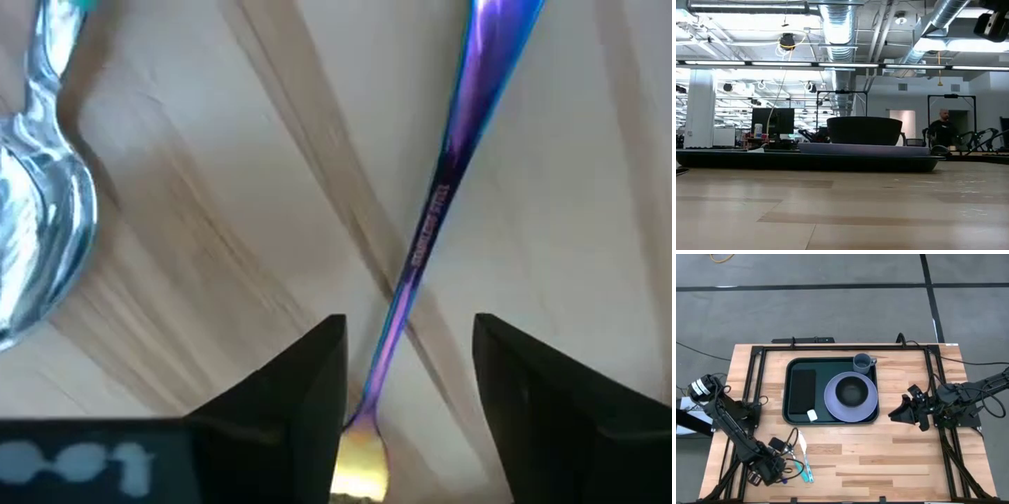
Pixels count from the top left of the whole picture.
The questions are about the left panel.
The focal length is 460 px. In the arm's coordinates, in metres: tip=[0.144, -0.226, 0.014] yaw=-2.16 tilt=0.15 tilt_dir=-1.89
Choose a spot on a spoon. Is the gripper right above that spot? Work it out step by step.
Spoon: pixel (8, 240)
Spot straight below the gripper: (399, 300)
Error right in the image ≈ -0.092 m
Error up in the image ≈ 0.025 m
Image right, in the arm's axes = (cos(yaw), sin(yaw)) = (cos(-2.16), sin(-2.16)) = (-0.556, -0.831)
Image up, in the arm's axes = (-sin(yaw), cos(yaw)) = (0.831, -0.556)
Move = error right · image right + error up · image up = -0.092 · (-0.556, -0.831) + 0.025 · (0.831, -0.556) = (0.072, 0.063) m
Goal = tip + move = (0.144, -0.226) + (0.072, 0.063) = (0.216, -0.163) m
Length of the move = √(0.072² + 0.063²) = 0.096 m
Lined up (within 0.02 m)? 0.096 ≥ 0.02, so no
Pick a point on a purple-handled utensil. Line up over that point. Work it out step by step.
Purple-handled utensil: pixel (449, 196)
Spot straight below the gripper: (399, 300)
Error right in the image ≈ 0.013 m
Error up in the image ≈ 0.029 m
Image right, in the arm's axes = (cos(yaw), sin(yaw)) = (cos(-2.16), sin(-2.16)) = (-0.556, -0.831)
Image up, in the arm's axes = (-sin(yaw), cos(yaw)) = (0.831, -0.556)
Move = error right · image right + error up · image up = 0.013 · (-0.556, -0.831) + 0.029 · (0.831, -0.556) = (0.017, -0.027) m
Goal = tip + move = (0.144, -0.226) + (0.017, -0.027) = (0.161, -0.253) m
Length of the move = √(0.017² + (-0.027)²) = 0.032 m
Already lined up (within 0.02 m)? 0.032 ≥ 0.02, so no
